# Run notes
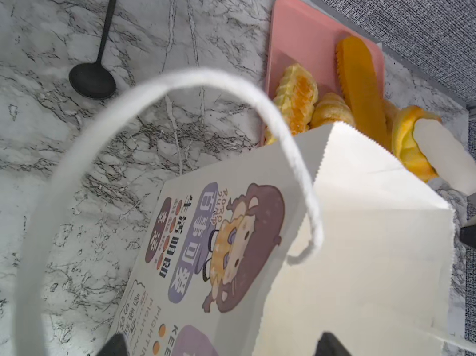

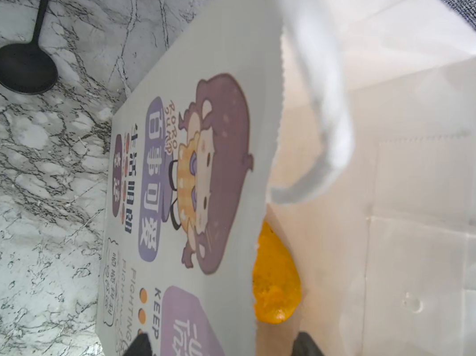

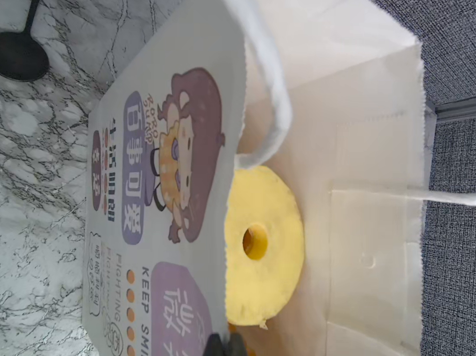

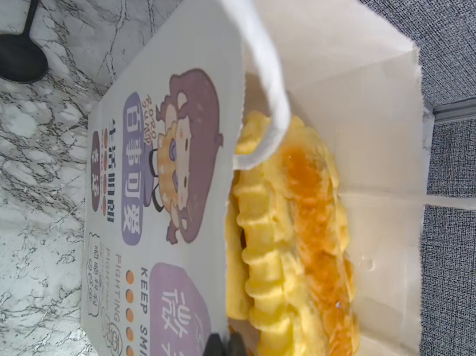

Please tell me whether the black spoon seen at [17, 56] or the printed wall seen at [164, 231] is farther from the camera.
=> The black spoon
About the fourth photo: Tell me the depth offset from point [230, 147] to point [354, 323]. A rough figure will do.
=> 7 cm
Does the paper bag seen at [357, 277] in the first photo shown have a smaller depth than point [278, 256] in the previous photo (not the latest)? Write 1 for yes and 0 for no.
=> 0
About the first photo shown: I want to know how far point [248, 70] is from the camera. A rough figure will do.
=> 46 cm
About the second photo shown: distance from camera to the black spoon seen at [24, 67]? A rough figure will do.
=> 25 cm
